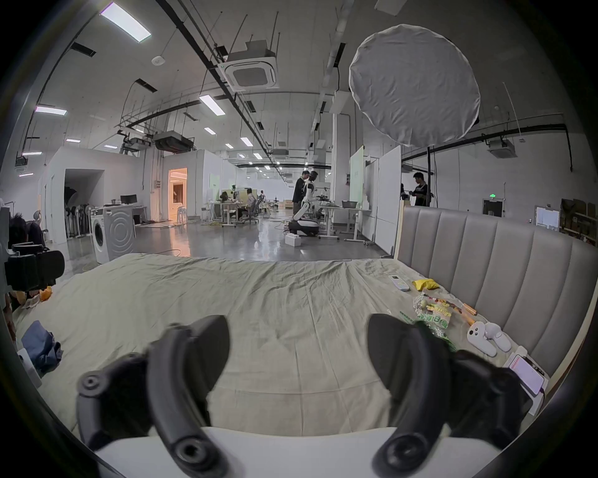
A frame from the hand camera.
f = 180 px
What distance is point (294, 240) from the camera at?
It's about 3178 millimeters away.

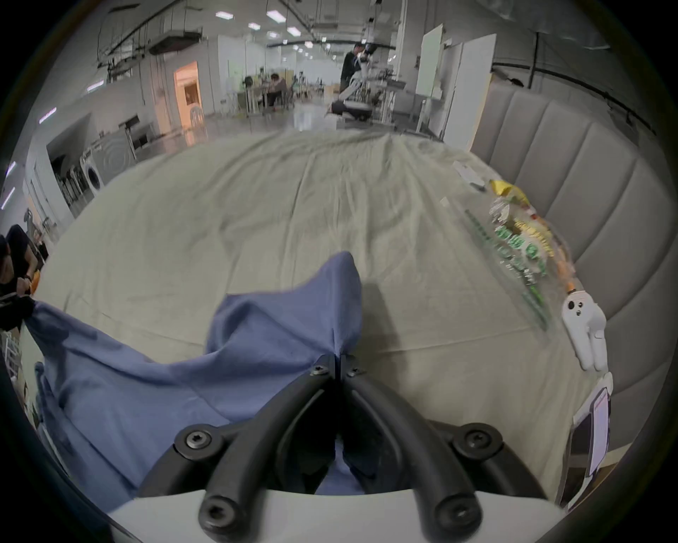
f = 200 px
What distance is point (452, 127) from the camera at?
It's about 2018 millimeters away.

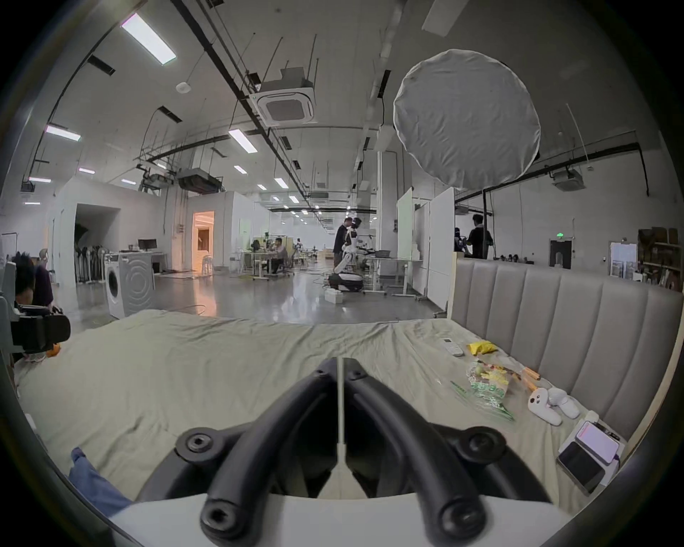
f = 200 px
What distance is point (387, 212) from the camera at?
It's about 5803 millimeters away.

